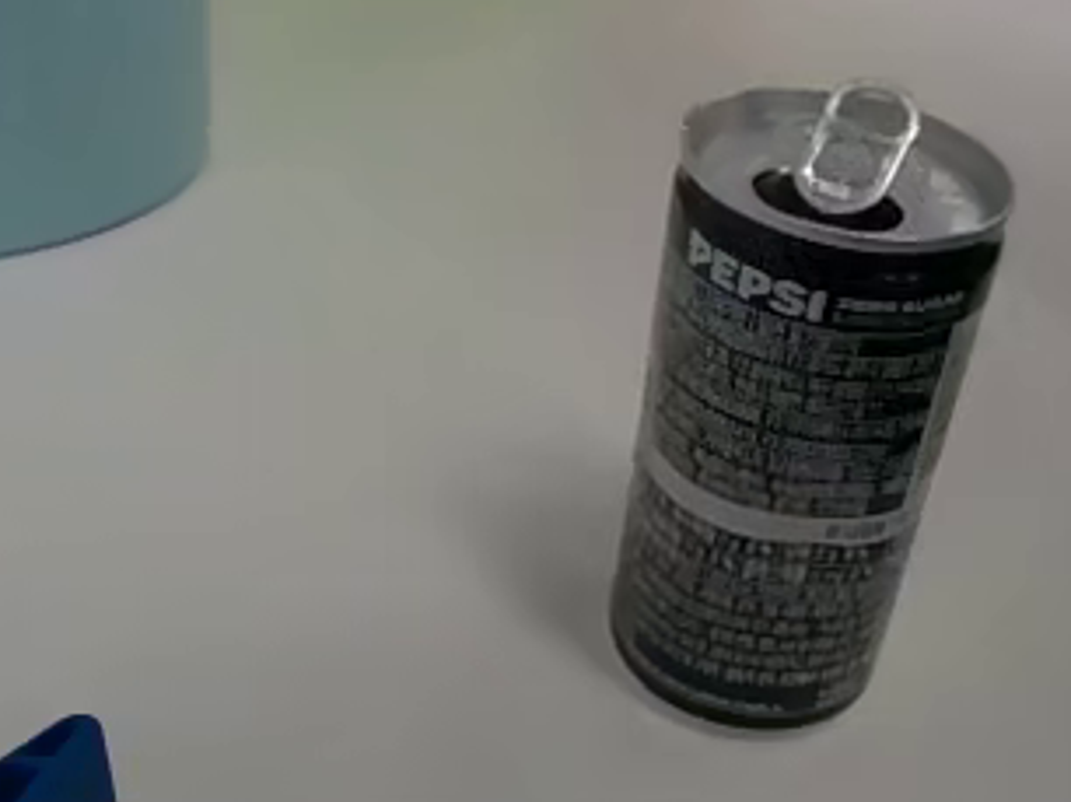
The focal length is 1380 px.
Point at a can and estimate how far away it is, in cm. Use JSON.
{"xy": [817, 316], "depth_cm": 19.9}
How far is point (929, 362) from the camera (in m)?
0.21
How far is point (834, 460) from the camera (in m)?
0.21
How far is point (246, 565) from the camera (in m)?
0.27
